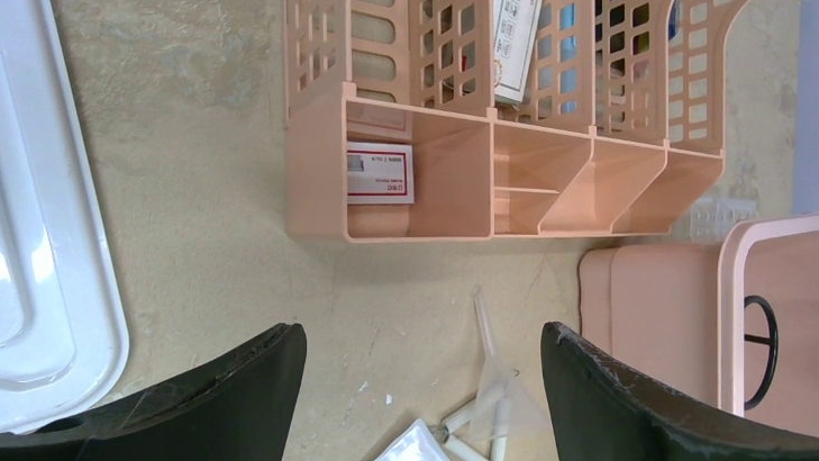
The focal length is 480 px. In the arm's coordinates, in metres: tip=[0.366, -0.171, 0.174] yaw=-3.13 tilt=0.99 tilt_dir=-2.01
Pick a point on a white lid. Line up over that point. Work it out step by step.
White lid: at (44, 323)
Going straight down, the gripper lands at: (279, 299)
Gap right in the picture ≈ -0.105 m
Gap up in the picture ≈ -0.006 m
Picture right, in the arm's axes = (cos(yaw), sin(yaw)) = (cos(-3.13), sin(-3.13)) = (-1.000, -0.012)
Picture up, in the arm's axes = (-sin(yaw), cos(yaw)) = (0.012, -1.000)
Move = gap right × picture right + gap up × picture up = -0.105 × (-1.000, -0.012) + (-0.006) × (0.012, -1.000) = (0.105, 0.007) m
Goal = tip + move = (0.366, -0.171) + (0.105, 0.007) = (0.471, -0.164) m
Distance to move = √(0.105² + 0.007²) = 0.105 m
Already lined up (within 0.02 m)? 0.105 ≥ 0.02, so no
